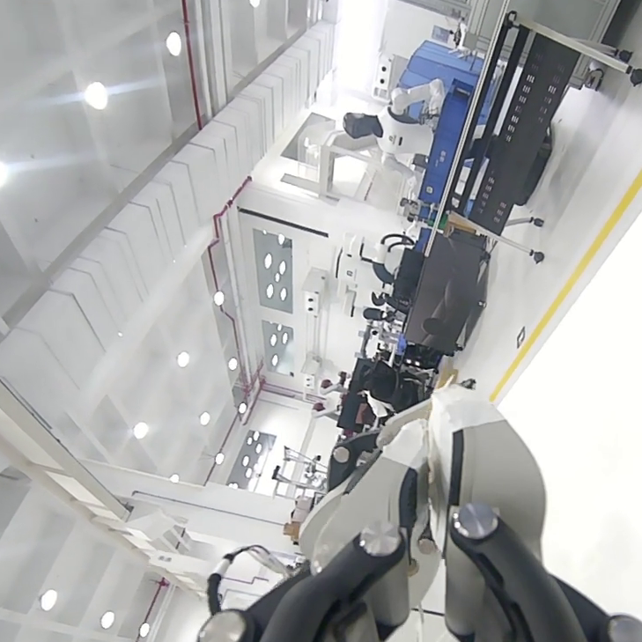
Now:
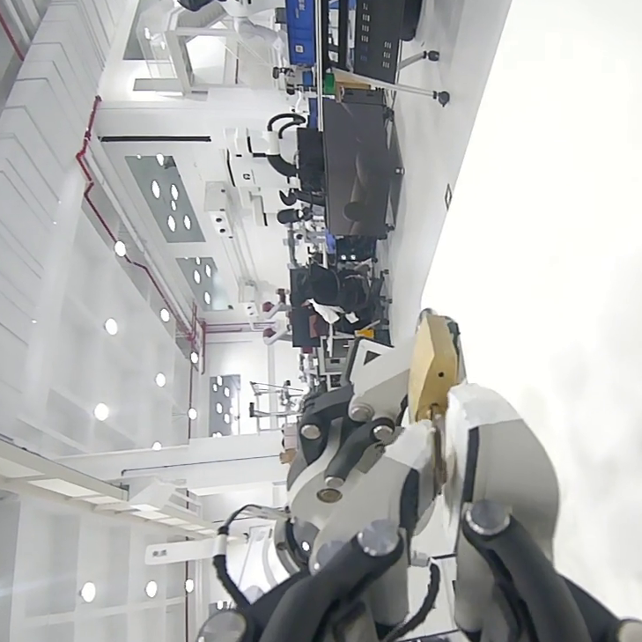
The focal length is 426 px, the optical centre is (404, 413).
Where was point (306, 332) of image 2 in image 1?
[352, 417]
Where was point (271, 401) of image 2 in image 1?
[296, 470]
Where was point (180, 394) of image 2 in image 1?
[215, 437]
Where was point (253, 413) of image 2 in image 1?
[275, 476]
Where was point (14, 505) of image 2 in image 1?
[23, 489]
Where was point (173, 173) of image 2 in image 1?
[286, 253]
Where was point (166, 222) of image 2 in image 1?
[265, 288]
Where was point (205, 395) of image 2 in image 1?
[238, 445]
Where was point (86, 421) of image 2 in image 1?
[123, 434]
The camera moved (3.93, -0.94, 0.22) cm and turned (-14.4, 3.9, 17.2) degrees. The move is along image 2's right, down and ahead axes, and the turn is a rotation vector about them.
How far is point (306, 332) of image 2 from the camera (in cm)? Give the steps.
In image 1: (352, 417)
Lens distortion: small
With the camera's turn undone = (352, 417) rotated by (14.4, -3.9, -17.2) degrees = (308, 329)
Parallax in y = 329 - 332 = -3 px, too small to triangulate
Depth by eye ~ 547.4 cm
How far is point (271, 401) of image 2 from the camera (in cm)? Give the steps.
In image 1: (296, 470)
Lens distortion: small
With the camera's turn undone = (296, 470) rotated by (14.4, -3.9, -17.2) degrees = (272, 398)
Parallax in y = 398 - 401 = -3 px, too small to triangulate
Depth by eye ~ 643.5 cm
